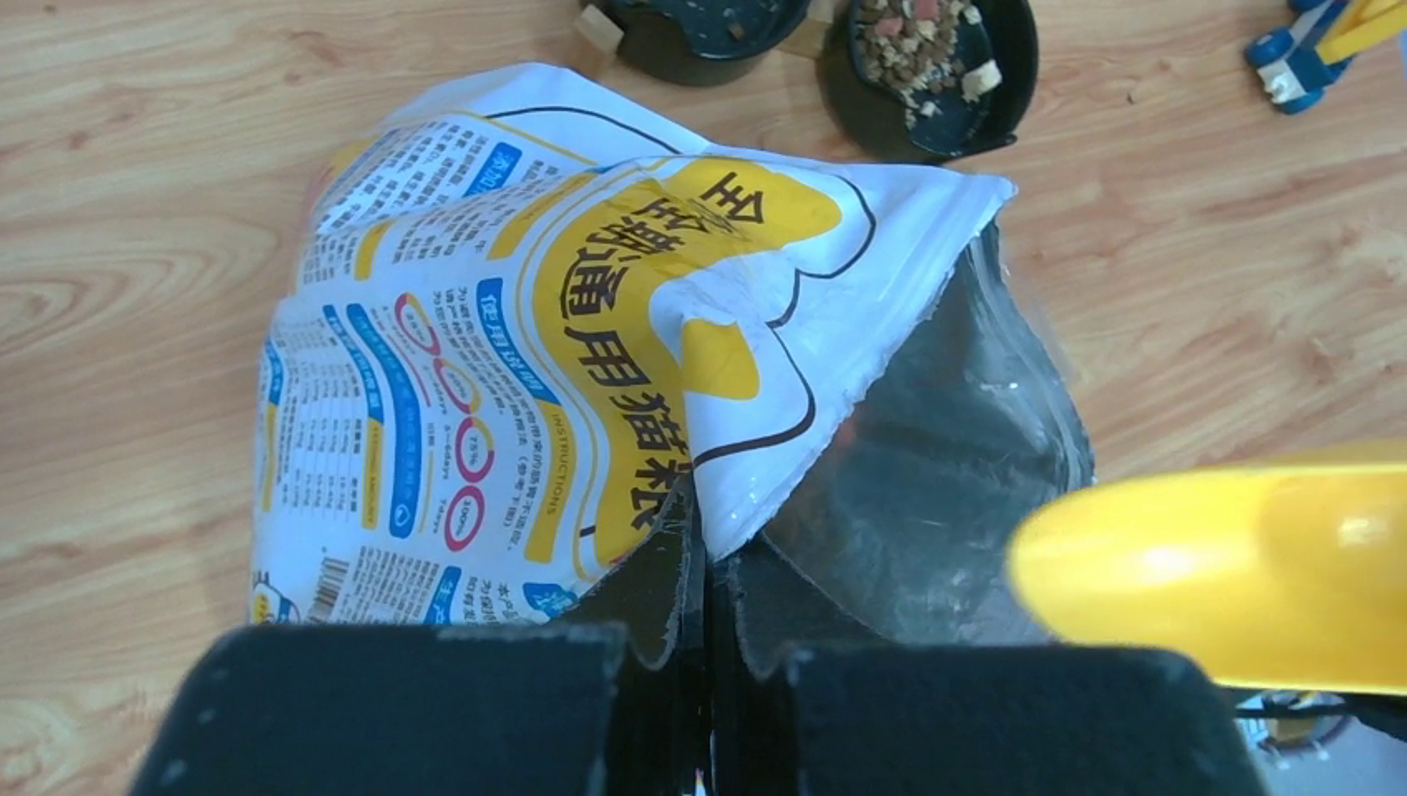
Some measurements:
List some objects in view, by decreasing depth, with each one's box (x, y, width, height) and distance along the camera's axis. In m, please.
1. black bowl: [820, 0, 219, 163], 0.402 m
2. yellow plastic scoop: [1009, 441, 398, 254], 0.171 m

